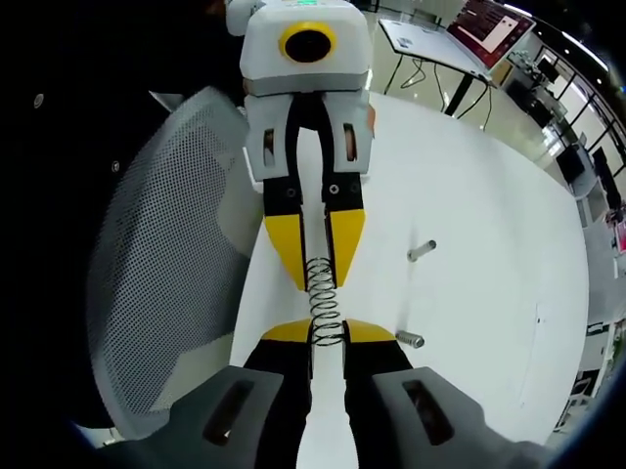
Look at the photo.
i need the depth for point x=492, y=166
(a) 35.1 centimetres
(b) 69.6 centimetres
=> (a)
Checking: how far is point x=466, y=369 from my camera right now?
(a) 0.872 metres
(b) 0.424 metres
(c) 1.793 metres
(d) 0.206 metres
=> (d)
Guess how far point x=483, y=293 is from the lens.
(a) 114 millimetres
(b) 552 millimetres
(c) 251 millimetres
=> (c)
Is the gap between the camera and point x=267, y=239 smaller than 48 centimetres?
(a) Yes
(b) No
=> (a)
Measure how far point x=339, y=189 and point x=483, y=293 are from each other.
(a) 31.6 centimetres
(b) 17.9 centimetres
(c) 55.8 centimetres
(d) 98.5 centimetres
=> (a)
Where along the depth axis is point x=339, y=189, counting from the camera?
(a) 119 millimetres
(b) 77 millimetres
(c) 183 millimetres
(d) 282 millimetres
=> (a)
